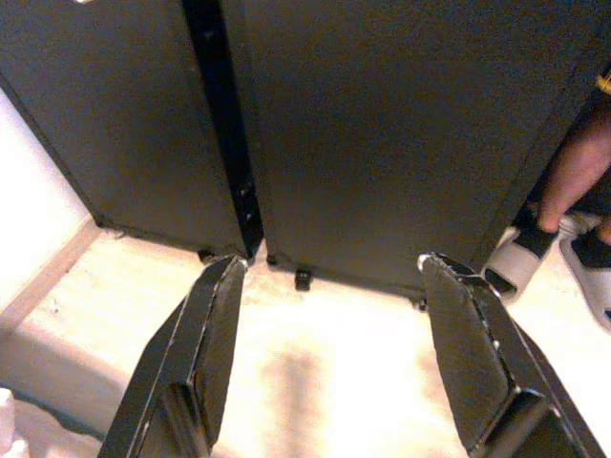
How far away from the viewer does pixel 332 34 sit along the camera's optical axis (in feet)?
1.496

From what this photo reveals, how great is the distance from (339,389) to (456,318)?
84.8cm

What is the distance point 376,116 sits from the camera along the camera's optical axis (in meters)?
0.538

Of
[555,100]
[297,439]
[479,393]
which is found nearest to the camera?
[479,393]

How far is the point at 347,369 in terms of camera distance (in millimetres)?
892

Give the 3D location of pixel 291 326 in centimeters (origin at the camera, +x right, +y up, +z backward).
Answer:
(-4.4, -24.0, -96.0)

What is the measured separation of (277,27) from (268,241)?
0.461 meters

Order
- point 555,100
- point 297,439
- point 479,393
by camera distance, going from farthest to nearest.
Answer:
1. point 297,439
2. point 555,100
3. point 479,393

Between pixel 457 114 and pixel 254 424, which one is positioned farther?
pixel 254 424

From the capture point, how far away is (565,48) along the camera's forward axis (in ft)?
1.313

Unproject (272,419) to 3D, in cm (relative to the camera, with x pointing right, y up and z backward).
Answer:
(-7.9, -40.5, -83.0)

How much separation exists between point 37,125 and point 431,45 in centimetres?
73.9

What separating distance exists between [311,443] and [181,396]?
32.99 inches

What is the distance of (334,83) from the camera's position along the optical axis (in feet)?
1.683

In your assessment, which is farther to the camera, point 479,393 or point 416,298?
point 416,298

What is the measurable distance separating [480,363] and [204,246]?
885mm

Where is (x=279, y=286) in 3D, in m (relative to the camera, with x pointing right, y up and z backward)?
(-0.079, -0.150, -1.017)

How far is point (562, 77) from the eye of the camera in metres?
0.422

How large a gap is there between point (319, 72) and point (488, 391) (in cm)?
49.1

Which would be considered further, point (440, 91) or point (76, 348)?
point (76, 348)

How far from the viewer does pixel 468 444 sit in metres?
0.079

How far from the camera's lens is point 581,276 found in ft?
3.090

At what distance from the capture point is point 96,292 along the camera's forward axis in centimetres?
106.0
